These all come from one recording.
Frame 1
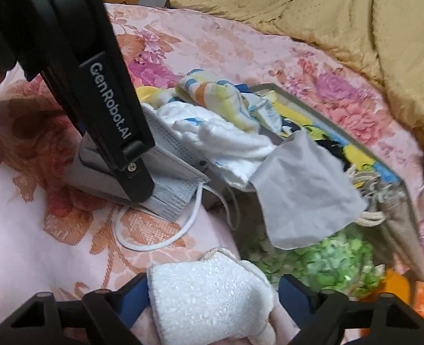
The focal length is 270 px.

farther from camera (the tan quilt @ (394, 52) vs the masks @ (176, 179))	the tan quilt
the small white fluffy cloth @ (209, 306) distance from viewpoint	0.131 metres
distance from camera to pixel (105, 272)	0.146 metres
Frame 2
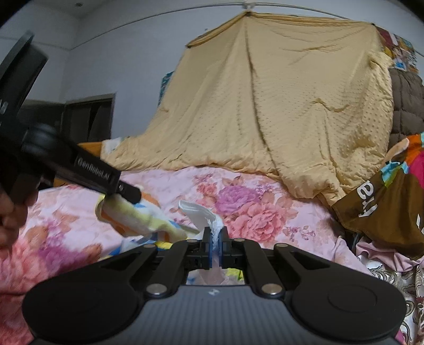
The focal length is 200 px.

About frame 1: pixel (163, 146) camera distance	0.167 metres
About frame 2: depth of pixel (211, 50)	1.030 metres
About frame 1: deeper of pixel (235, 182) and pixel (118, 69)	pixel (235, 182)
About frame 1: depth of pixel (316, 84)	0.637 metres
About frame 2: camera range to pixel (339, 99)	0.721 metres
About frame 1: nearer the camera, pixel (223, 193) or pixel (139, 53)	pixel (223, 193)
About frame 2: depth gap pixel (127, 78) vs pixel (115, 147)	0.594 metres
